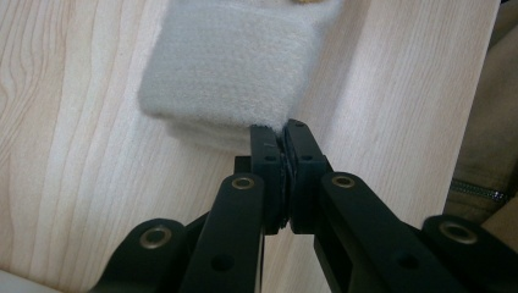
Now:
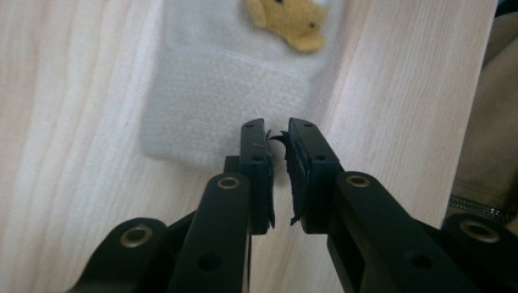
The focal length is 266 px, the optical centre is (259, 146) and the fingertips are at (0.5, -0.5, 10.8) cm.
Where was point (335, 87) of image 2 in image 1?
[339, 71]
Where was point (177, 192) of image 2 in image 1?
[191, 170]
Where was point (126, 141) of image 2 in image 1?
[144, 124]
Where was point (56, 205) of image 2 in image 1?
[83, 182]
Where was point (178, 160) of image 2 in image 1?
[192, 140]
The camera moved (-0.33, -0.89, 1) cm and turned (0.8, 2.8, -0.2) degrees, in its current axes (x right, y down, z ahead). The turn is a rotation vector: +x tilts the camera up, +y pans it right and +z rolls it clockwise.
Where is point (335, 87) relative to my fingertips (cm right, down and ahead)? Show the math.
Match in image 1: (339, 71)
Lens distortion: small
With the camera's turn undone = (339, 71) rotated by (-0.8, -2.8, 0.2) degrees = (325, 76)
Parallax in y = 76 - 87 = -11 px
Pixels from centre = 76 - 146 = -70 px
Depth = (focal length · move down - pixels from centre · move ahead) / parallax = (266 · (-0.89) - (-70) · 1) / (-11) = (-236.74 - (-70)) / (-11) = -166.74 / (-11) = 15.2 cm
Right of the camera = (x - centre x) · depth / focal length = (335 - 259) · 15.2 / 266 = 4.3 cm
Down from the camera = (y - centre y) · depth / focal length = (87 - 146) · 15.2 / 266 = -3.4 cm
From the fingertips = (right, down, depth) - fingertips = (4.3, -3.4, 15.2) - (0.5, -0.5, 10.8) = (3.8, -2.9, 4.4) cm
Is that point where the fingertips would close? no
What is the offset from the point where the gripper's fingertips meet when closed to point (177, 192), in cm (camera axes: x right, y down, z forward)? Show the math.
Match in image 1: (191, 170)
Lens distortion: small
With the camera's turn undone = (191, 170) rotated by (-0.8, -2.8, 0.2) degrees = (177, 174)
Parallax in y = 174 - 192 = -18 px
Pixels from centre = 174 - 146 = 28 px
Depth = (focal length · move down - pixels from centre · move ahead) / parallax = (266 · (-0.89) - 28 · 1) / (-18) = (-236.74 - 28) / (-18) = -264.74 / (-18) = 14.7 cm
Right of the camera = (x - centre x) · depth / focal length = (177 - 259) · 14.7 / 266 = -4.5 cm
Down from the camera = (y - centre y) · depth / focal length = (192 - 146) · 14.7 / 266 = 2.5 cm
From the fingertips = (right, down, depth) - fingertips = (-4.5, 2.5, 14.7) - (0.5, -0.5, 10.8) = (-5.0, 3.0, 3.9) cm
Is that point where the fingertips would close? no
